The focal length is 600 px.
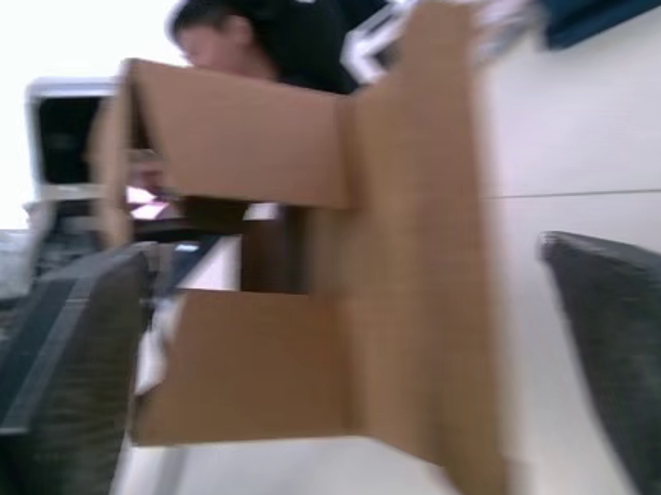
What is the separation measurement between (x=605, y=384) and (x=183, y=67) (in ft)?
0.421

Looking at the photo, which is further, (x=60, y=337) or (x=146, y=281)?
(x=146, y=281)

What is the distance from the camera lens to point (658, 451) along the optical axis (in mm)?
75

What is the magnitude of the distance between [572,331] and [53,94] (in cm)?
22.4

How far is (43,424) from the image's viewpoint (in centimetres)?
6.2

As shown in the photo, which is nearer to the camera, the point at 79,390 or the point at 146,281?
the point at 79,390

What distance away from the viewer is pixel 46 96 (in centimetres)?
24.0

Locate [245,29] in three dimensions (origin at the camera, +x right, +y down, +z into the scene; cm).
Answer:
(-13.4, -34.0, 91.3)

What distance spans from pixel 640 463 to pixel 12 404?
0.076 metres

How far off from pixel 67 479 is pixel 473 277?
66 millimetres

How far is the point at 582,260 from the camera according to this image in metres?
0.093

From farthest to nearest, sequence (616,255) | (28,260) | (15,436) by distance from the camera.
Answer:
(28,260)
(616,255)
(15,436)

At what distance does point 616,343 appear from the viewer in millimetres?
83

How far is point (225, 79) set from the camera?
0.537ft

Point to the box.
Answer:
[324,249]

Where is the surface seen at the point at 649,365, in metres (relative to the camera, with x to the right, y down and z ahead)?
(0.040, 0.015, 0.076)

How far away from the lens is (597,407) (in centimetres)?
8.8

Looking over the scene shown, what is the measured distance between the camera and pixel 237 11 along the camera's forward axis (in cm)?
91.1
